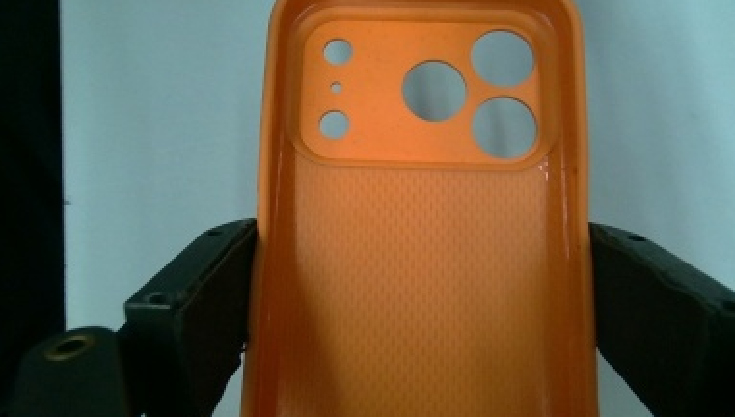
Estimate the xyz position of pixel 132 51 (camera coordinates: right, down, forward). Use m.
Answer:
(-0.101, -0.068, 0.182)

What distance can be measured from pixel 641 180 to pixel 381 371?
141 millimetres

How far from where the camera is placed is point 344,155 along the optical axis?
93mm

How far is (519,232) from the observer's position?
8.9 centimetres

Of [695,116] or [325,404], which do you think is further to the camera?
[695,116]

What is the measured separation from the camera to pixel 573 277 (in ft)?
0.275

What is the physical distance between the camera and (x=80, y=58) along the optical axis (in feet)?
0.596

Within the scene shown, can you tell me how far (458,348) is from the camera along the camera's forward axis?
0.086 meters

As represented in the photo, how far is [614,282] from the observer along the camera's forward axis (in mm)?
76

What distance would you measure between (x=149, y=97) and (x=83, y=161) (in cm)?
3.7

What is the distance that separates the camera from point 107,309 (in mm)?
160

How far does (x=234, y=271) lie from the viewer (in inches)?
2.99

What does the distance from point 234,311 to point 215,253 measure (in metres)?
0.012

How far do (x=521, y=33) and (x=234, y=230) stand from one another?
0.077 metres

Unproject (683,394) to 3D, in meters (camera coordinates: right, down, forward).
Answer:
(0.047, 0.028, 0.060)

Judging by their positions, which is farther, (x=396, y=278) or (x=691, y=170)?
(x=691, y=170)

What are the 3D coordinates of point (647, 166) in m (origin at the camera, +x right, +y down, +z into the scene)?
(0.113, -0.017, 0.167)

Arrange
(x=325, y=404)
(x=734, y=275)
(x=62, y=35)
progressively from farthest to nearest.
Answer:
(x=62, y=35), (x=734, y=275), (x=325, y=404)

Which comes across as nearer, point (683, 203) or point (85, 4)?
point (683, 203)

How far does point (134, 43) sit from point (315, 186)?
143 mm

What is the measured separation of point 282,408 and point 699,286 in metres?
0.077

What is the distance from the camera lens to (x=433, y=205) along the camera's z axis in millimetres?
91

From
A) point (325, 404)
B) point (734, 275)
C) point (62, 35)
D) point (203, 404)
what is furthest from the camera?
point (62, 35)
